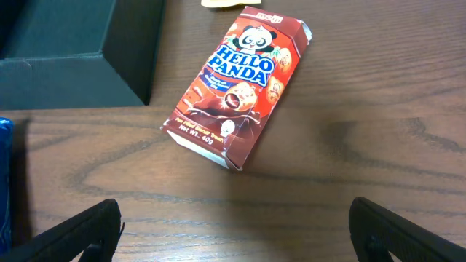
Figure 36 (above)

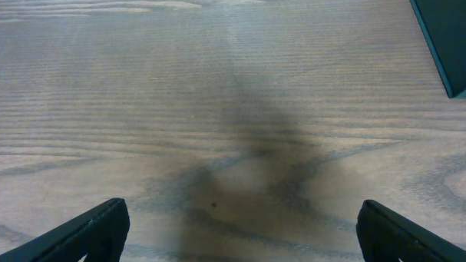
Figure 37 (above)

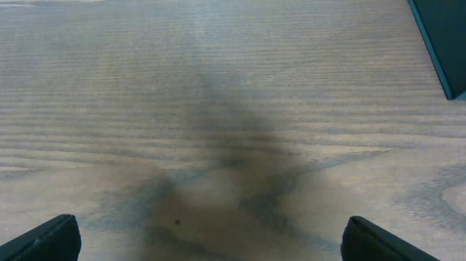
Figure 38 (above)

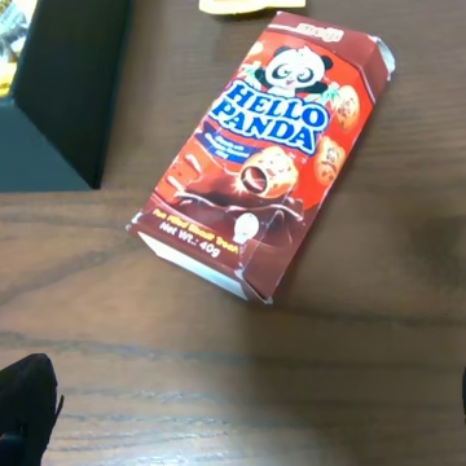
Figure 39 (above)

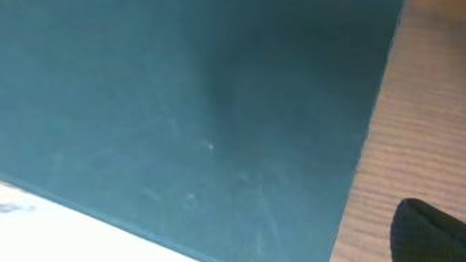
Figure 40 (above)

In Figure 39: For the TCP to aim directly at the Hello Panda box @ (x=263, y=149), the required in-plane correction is 0.4 centimeters to the right and 2.6 centimeters up.
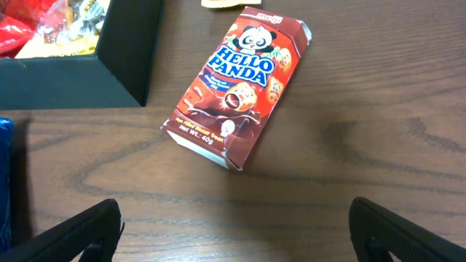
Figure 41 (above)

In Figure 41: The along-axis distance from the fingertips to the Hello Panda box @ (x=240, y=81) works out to 11.5 centimeters.
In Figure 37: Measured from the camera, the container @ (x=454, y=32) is 21.1 centimeters away.
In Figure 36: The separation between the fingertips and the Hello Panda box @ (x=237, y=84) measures 11.7 centimeters.
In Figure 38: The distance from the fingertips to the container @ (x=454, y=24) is 24.4 centimeters.
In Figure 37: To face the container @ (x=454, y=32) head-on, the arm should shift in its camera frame up.
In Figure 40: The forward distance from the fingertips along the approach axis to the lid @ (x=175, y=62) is 13.1 centimeters.
